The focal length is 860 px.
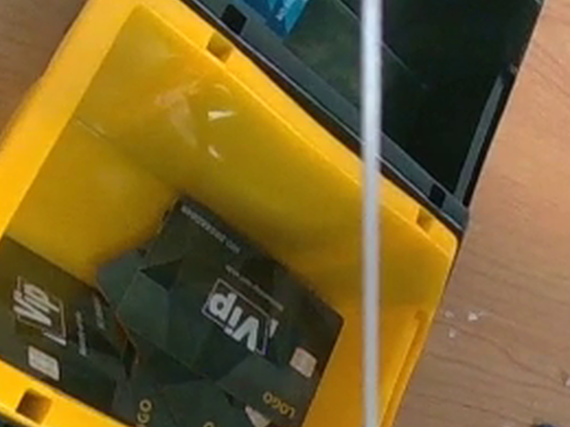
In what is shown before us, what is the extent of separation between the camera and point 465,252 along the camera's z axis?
413mm

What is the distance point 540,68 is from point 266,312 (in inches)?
9.41

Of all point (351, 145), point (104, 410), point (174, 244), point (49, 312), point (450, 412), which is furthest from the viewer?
point (450, 412)

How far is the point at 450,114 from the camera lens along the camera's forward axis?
383 mm

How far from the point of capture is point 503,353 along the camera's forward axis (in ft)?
1.37

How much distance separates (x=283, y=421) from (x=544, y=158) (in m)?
0.23

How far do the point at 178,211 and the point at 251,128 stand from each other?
0.181 ft

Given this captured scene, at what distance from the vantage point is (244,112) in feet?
0.87

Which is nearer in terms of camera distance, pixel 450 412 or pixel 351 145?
pixel 351 145

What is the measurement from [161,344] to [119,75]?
0.296ft

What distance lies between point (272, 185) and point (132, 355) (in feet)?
0.25

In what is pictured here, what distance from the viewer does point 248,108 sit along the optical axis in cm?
26.3

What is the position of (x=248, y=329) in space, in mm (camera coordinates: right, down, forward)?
(-13, 43, 317)

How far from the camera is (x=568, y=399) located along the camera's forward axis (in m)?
0.44

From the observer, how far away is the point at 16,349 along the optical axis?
21.3 cm

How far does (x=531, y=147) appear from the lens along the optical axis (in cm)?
45.6

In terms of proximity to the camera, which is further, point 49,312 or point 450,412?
point 450,412

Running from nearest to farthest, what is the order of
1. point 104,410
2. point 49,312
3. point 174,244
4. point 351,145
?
1. point 104,410
2. point 49,312
3. point 351,145
4. point 174,244

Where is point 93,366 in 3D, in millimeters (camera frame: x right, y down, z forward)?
(-52, 42, 236)

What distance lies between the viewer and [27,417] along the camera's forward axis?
19.8 cm

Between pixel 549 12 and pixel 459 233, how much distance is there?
0.737 ft

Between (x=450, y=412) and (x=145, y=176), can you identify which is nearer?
(x=145, y=176)

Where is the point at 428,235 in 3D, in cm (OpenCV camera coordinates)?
(5.0, 0.8, 29.9)
